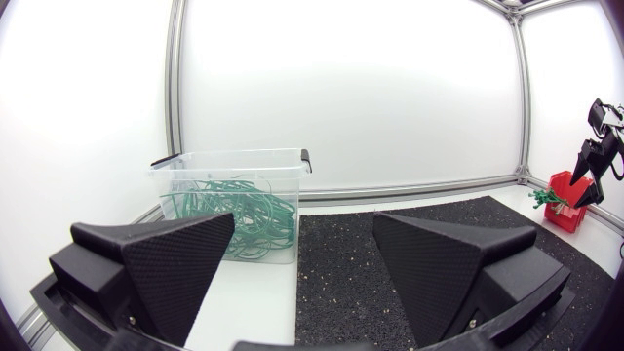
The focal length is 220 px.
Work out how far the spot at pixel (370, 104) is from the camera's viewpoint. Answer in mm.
601mm.
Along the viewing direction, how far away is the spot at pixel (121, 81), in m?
0.355m.
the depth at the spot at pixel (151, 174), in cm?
31.7cm.
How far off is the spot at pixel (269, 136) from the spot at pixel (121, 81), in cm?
42.9cm.
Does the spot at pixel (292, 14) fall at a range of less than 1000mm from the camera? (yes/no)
Yes.
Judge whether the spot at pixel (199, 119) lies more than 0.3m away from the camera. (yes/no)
Yes.
